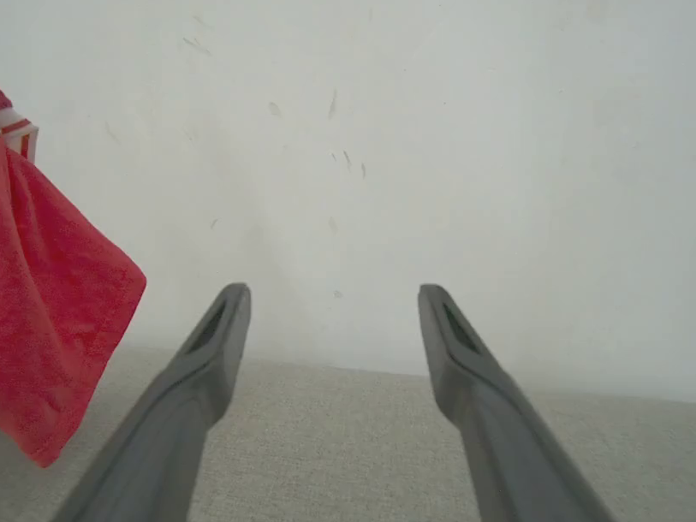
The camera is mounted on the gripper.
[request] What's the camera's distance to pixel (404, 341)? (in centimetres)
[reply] 53.2 cm
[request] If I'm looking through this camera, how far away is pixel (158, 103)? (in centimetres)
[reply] 46.3 cm
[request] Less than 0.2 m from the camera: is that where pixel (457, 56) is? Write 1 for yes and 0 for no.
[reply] 0
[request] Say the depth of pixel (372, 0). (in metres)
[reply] 0.400 m
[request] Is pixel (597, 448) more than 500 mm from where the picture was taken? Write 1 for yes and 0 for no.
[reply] 0
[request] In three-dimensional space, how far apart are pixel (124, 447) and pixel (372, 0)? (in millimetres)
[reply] 441 mm
